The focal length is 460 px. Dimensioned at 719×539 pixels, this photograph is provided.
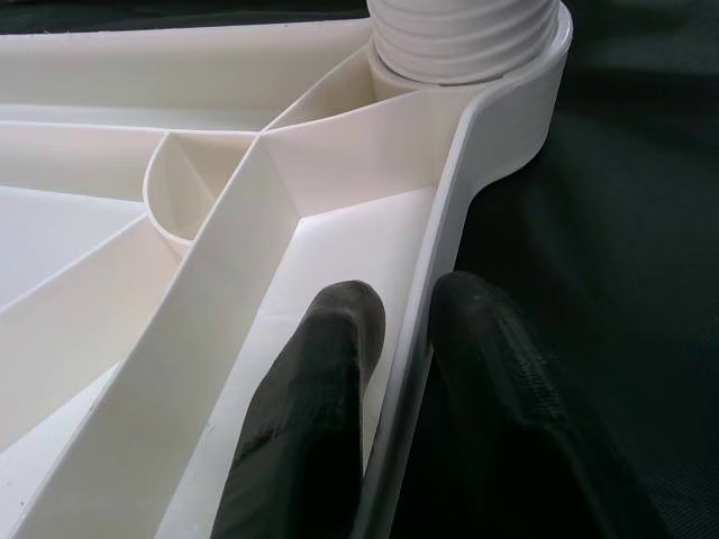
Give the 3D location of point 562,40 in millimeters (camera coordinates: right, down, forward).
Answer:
(54, -63, 125)

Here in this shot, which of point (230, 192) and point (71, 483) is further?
point (230, 192)

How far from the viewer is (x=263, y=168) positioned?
145 millimetres

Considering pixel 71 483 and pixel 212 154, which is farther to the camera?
pixel 212 154

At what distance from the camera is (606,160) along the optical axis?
0.460 feet

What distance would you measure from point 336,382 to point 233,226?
8.3cm

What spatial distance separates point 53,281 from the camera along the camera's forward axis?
0.129 metres

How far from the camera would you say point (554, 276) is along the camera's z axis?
0.395 feet

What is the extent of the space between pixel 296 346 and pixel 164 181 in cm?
10.3

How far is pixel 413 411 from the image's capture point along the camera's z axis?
0.295 feet

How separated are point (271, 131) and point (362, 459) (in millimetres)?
106

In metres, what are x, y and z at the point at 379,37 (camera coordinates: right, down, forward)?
(0.004, -0.064, 0.125)

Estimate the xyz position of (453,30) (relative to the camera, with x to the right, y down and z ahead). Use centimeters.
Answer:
(2.2, -5.8, 11.0)

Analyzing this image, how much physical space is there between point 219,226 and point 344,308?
0.063 meters

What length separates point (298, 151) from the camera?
5.68 inches

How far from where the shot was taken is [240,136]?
0.146 metres

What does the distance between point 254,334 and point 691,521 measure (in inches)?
4.31

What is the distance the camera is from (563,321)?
11.2 centimetres

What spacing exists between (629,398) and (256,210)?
0.112 meters

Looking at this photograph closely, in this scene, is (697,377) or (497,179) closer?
(697,377)

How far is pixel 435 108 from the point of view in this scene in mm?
130
